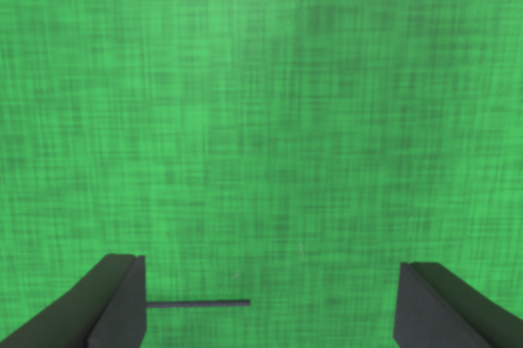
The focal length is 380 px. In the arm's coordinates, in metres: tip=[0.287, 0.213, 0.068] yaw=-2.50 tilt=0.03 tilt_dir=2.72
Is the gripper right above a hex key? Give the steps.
Hex key: at (198, 303)
Where the gripper would land: (250, 180)
Gap right in the picture: about -0.028 m
Gap up in the picture: about -0.075 m
Picture right, in the arm's axes = (cos(yaw), sin(yaw)) = (cos(-2.50), sin(-2.50)) = (-0.801, -0.598)
Picture up, in the arm's axes = (-sin(yaw), cos(yaw)) = (0.598, -0.801)
Move = gap right * picture right + gap up * picture up = -0.028 * (-0.801, -0.598) + (-0.075) * (0.598, -0.801) = (-0.022, 0.077) m
Target = tip + move = (0.287, 0.213) + (-0.022, 0.077) = (0.265, 0.290) m
Length of the move = sqrt((-0.022)^2 + 0.077^2) = 0.080 m
Lined up (within 0.02 m)? 0.080 >= 0.02, so no
